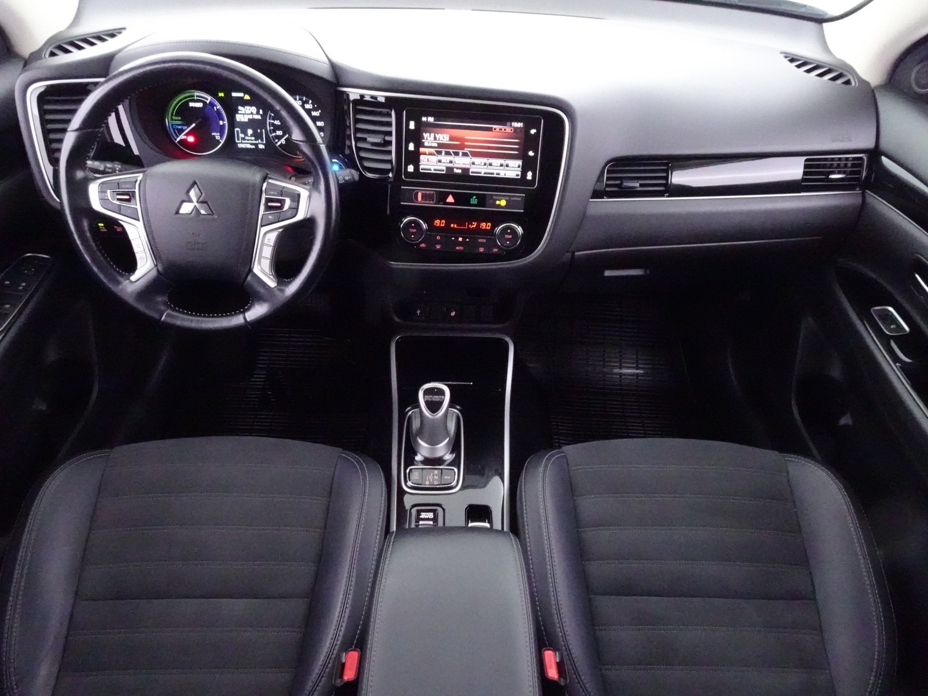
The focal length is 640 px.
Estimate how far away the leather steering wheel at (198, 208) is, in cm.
91.9
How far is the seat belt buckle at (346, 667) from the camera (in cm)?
77.8
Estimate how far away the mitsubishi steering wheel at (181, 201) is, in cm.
91.9
